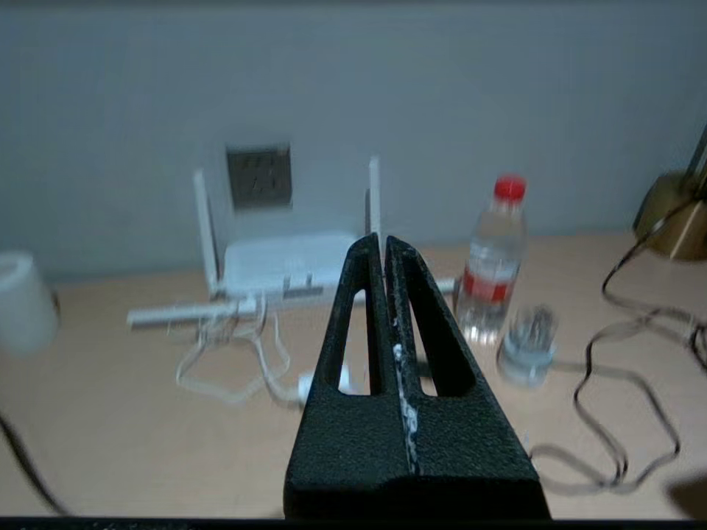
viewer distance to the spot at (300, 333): 64.7 cm
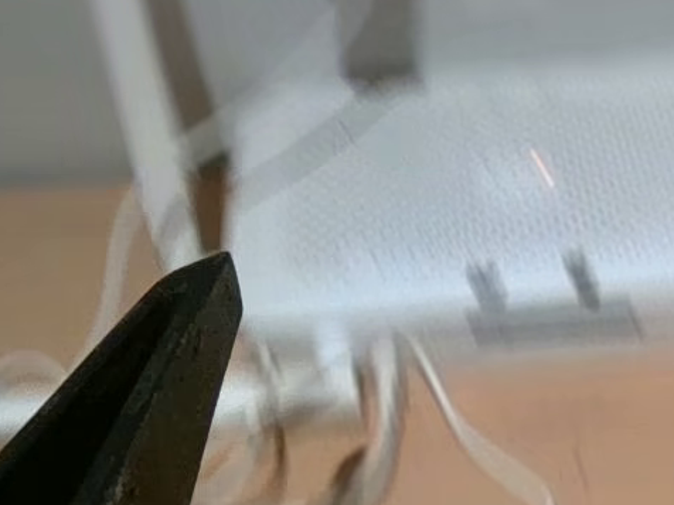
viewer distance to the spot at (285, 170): 38.7 cm
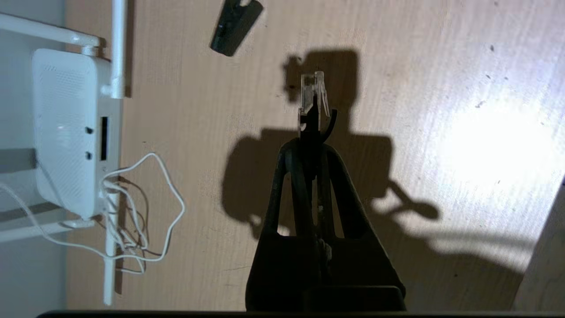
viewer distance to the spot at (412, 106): 22.5 cm
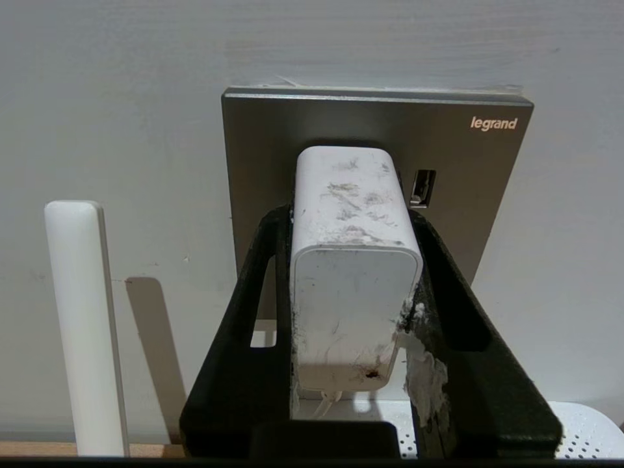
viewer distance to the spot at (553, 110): 13.0 cm
